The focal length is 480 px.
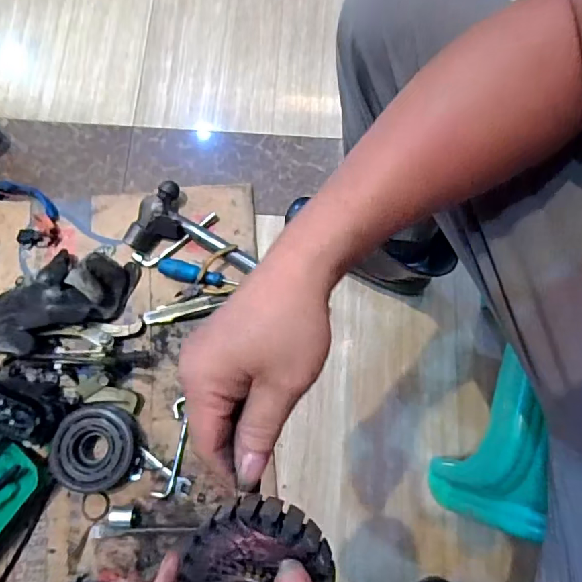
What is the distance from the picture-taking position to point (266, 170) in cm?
82.3

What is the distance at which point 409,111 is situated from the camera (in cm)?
26.9

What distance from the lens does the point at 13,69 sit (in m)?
0.846

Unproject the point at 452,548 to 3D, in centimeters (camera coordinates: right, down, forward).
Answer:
(23.4, 36.8, 70.7)

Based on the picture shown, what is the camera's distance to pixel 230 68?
84.8 centimetres

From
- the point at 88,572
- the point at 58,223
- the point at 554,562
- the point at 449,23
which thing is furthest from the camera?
the point at 58,223

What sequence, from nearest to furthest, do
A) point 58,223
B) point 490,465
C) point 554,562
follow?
point 554,562 → point 490,465 → point 58,223

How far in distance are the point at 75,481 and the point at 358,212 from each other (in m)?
0.625

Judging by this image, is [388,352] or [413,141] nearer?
[413,141]

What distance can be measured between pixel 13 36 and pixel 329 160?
1.952 ft

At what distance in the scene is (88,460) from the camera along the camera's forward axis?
2.310 feet

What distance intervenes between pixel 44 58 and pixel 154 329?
1.752ft

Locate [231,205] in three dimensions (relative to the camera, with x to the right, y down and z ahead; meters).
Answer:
(-0.098, -0.144, 0.802)

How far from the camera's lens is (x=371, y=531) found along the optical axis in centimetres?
71.5

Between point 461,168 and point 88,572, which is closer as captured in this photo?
point 461,168

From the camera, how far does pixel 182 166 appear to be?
82.5cm

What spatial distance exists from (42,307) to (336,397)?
1.510 feet

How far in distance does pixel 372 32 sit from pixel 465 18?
65mm

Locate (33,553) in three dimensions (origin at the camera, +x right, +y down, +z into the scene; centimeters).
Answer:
(-35.3, 35.9, 70.8)

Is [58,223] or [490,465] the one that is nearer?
[490,465]

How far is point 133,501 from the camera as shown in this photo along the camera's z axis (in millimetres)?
716

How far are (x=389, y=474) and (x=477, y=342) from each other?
248 mm

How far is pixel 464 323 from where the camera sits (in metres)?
0.779
